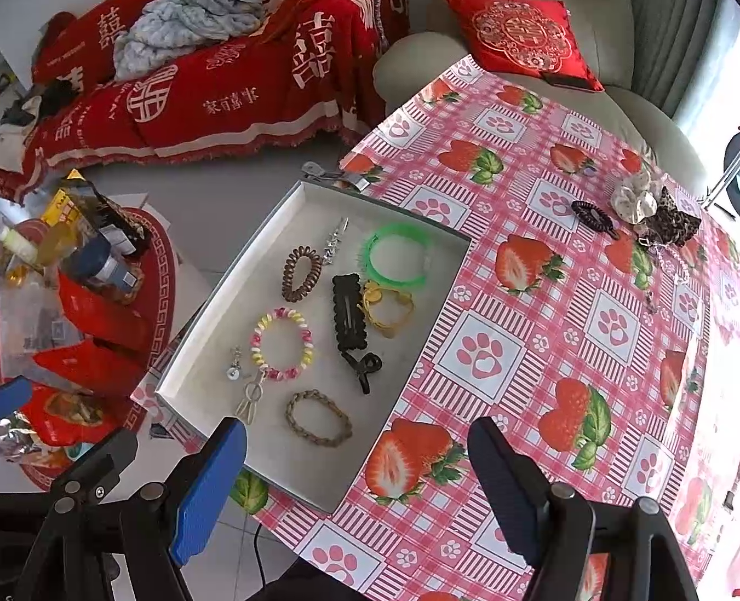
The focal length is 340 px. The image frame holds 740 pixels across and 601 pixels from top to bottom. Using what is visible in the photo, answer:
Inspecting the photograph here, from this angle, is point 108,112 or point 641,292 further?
point 108,112

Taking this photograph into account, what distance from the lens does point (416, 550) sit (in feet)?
0.779

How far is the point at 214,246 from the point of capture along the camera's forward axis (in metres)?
1.060

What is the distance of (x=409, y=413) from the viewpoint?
0.292 m

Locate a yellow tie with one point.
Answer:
(390, 307)

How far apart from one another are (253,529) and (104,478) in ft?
2.721

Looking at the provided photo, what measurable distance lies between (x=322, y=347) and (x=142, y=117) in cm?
133.1

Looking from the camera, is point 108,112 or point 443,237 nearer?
point 443,237

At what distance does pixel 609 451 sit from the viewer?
257 mm

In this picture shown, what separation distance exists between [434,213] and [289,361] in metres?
0.234

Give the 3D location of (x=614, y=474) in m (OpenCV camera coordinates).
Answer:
(0.258, 0.170, 0.245)

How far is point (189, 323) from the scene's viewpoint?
0.313m

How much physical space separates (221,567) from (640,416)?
3.314 ft

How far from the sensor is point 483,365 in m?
0.306

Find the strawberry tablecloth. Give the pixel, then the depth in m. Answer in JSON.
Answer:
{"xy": [557, 344], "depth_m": 0.310}

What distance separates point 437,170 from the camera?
16.43 inches

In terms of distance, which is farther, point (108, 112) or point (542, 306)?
point (108, 112)

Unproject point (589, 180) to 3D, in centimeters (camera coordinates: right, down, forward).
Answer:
(33.2, -19.1, 41.1)

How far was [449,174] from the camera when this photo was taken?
0.413 meters
